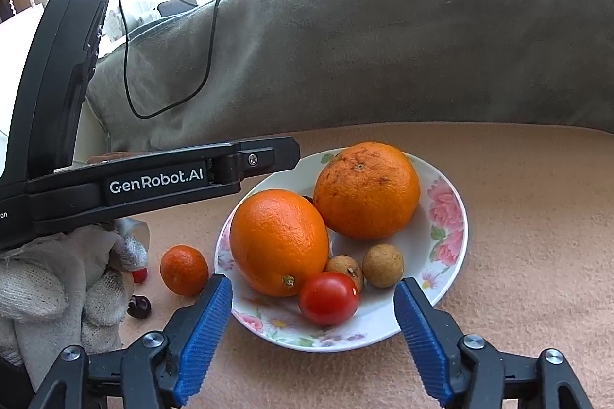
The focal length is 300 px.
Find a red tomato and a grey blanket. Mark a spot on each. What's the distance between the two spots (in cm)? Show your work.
Red tomato: pixel (328, 299), depth: about 15.3 cm
Grey blanket: pixel (460, 36), depth: about 21.1 cm
Offset in the image plane: about 23.4 cm
Depth offset = 21.1 - 15.3 = 5.8 cm
Distance = sqrt(offset in the image plane^2 + depth offset^2) = sqrt(23.4^2 + 5.8^2) = 24.1 cm
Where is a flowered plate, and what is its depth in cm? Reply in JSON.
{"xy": [434, 242], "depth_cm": 18.2}
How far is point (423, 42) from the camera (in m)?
0.226
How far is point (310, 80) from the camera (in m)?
0.276
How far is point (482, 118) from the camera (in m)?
0.264
